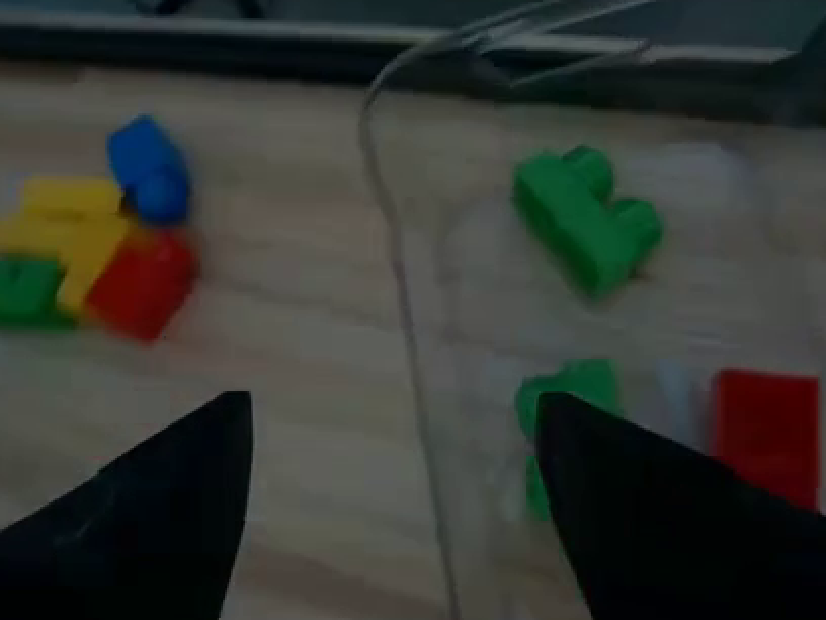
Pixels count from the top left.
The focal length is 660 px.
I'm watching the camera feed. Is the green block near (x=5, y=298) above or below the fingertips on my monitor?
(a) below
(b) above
(b)

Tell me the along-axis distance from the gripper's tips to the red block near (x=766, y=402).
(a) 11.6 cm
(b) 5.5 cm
(a)

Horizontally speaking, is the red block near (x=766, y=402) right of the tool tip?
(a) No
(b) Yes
(b)

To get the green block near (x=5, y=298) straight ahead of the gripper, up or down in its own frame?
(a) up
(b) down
(b)

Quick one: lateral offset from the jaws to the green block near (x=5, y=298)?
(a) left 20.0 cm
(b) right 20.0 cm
(a)

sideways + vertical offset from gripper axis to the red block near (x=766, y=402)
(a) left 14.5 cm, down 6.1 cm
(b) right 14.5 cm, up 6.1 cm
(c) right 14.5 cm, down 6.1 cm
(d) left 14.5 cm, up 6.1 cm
(c)

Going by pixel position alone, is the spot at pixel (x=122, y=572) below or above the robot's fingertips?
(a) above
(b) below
(b)

